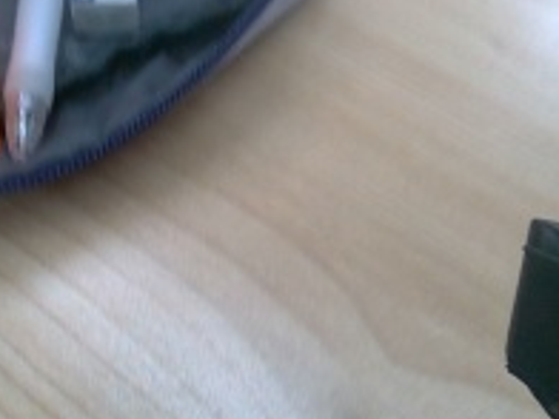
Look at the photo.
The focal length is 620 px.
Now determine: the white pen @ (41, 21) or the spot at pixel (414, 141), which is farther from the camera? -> the spot at pixel (414, 141)
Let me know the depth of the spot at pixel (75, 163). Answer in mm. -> 137 millimeters
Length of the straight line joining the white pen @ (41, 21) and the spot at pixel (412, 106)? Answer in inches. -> 4.0 inches
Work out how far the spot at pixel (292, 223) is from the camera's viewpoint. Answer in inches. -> 6.0 inches
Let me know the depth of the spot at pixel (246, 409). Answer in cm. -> 12.8 centimeters
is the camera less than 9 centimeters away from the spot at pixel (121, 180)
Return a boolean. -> false
